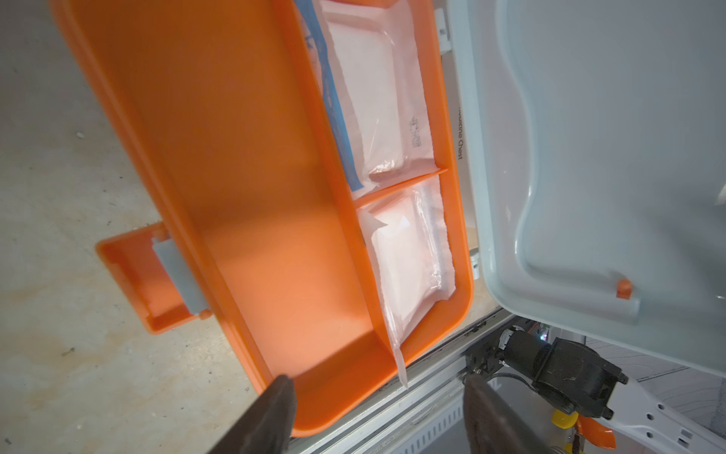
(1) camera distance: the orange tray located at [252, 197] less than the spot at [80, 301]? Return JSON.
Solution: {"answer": true}
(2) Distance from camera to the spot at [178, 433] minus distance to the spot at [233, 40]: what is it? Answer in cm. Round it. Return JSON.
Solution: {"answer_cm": 11}
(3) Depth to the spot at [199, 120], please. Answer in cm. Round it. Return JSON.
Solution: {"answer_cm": 12}
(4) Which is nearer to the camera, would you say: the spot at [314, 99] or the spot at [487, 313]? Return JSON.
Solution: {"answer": "spot at [314, 99]"}
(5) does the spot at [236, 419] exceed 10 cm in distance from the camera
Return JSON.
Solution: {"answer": true}
